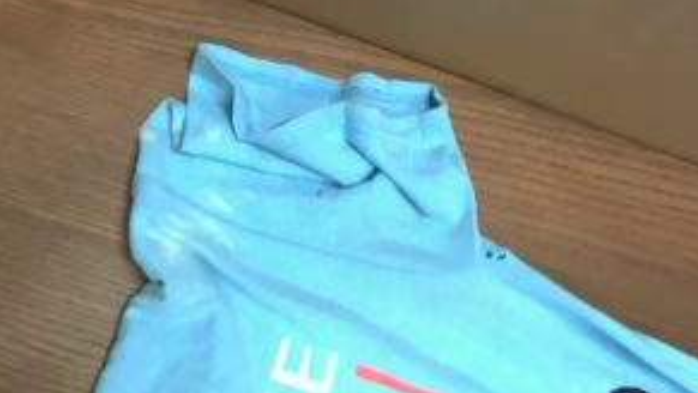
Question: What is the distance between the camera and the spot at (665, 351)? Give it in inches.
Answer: 20.0

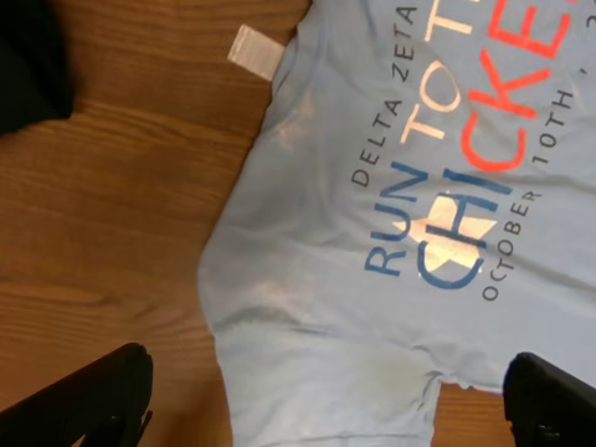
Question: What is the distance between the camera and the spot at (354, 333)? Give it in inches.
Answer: 14.3

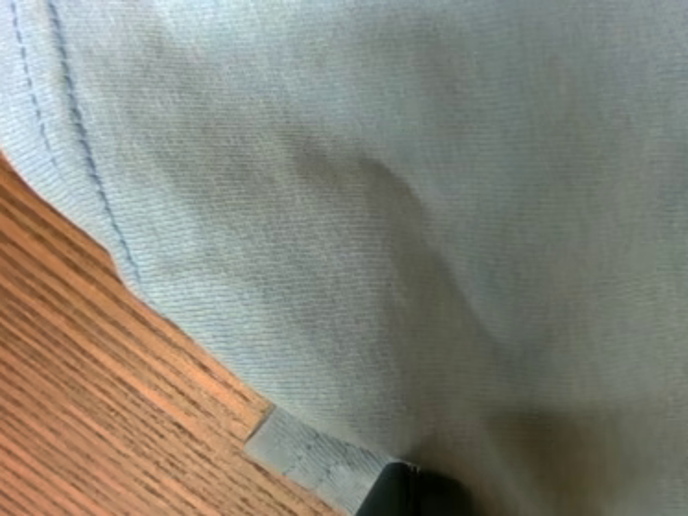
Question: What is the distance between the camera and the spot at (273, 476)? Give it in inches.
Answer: 4.6

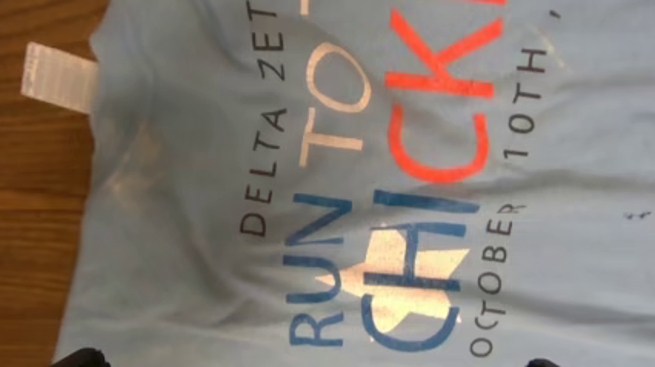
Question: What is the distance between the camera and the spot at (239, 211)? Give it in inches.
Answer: 10.6

